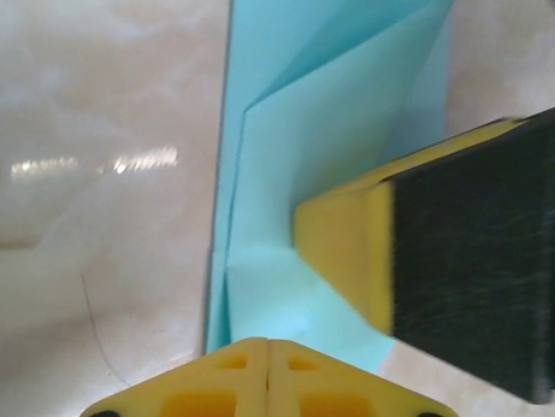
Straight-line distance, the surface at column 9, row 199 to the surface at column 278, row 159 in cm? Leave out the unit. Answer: 6.8
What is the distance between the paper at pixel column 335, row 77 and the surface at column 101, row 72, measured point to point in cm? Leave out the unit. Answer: 7.0
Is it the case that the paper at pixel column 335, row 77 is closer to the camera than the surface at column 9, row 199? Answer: no
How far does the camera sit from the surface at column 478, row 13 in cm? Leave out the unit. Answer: 18.5
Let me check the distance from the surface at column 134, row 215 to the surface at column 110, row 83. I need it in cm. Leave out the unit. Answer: 3.0
